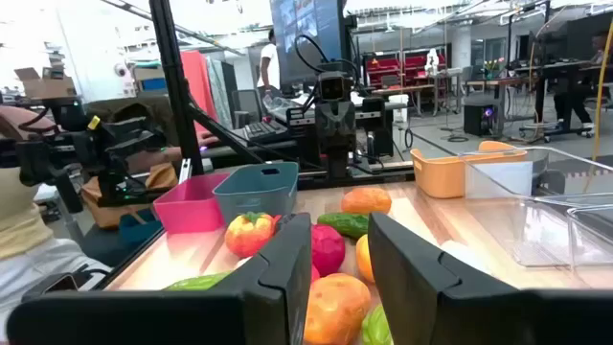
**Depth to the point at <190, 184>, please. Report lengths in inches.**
28.7

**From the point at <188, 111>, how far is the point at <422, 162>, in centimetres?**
54.4

